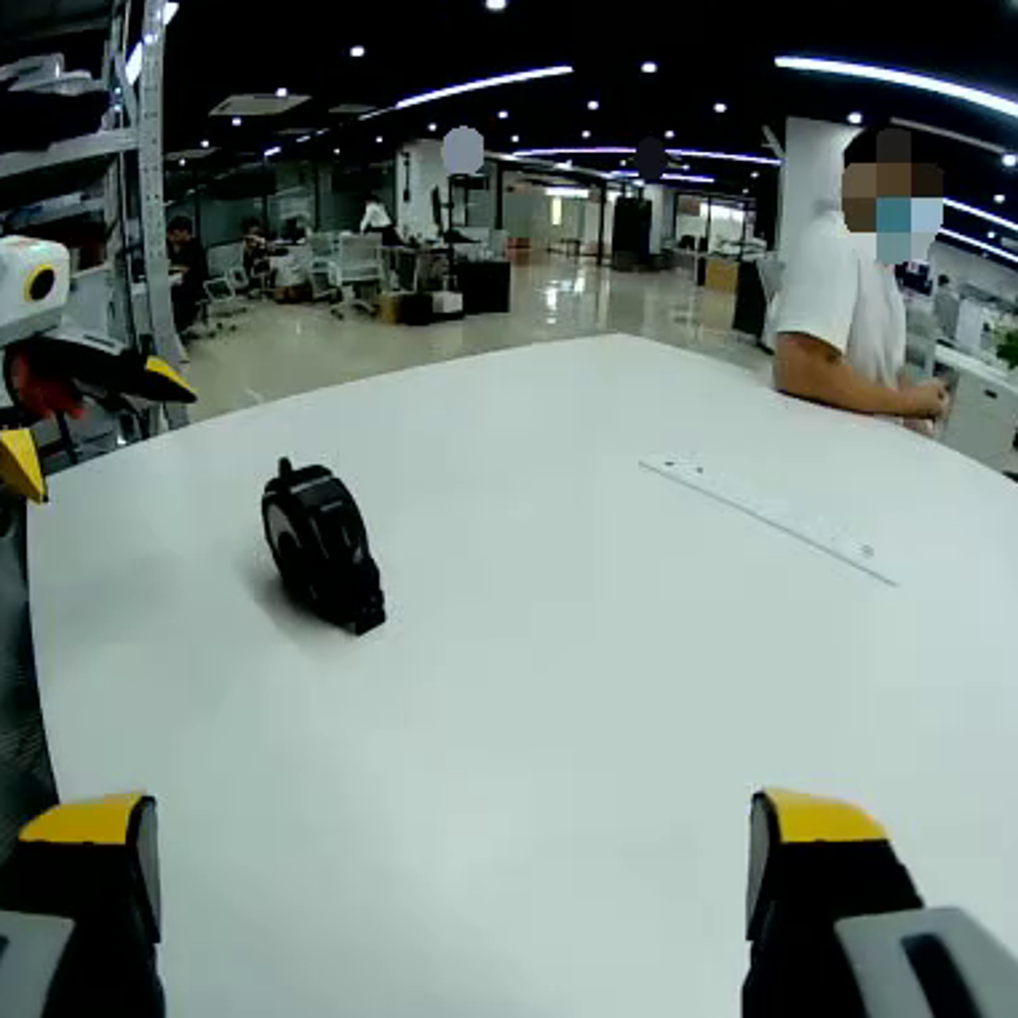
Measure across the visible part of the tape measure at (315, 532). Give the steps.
True size ≈ 11.0 cm
Edges: (293, 465), (348, 630)
Size in the image = sqrt((348 - 293)^2 + (630 - 465)^2) = 174 px
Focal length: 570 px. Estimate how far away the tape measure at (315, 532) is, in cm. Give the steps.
Depth = focal length * true size / size in the image = 570 * 11.0 / 174 = 36.0 cm
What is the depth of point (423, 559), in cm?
41.7
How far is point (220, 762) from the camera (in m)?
0.257
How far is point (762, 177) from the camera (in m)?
4.150
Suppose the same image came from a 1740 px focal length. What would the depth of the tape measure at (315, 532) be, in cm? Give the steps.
Depth = focal length * true size / size in the image = 1740 * 11.0 / 174 = 110.0 cm
